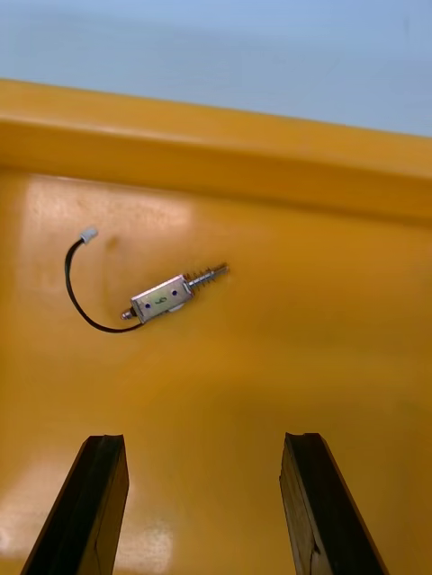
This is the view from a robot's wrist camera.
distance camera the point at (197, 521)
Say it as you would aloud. one hundred ninety-nine millimetres
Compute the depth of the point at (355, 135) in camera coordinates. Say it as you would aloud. one hundred thirty millimetres
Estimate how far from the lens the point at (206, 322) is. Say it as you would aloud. one hundred ninety-four millimetres
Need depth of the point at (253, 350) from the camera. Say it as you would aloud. one hundred ninety-five millimetres
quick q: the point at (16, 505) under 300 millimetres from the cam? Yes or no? yes
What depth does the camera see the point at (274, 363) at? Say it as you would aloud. one hundred ninety-five millimetres
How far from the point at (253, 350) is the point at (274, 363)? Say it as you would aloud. fourteen millimetres
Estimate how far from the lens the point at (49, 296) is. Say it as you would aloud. one hundred ninety-two millimetres
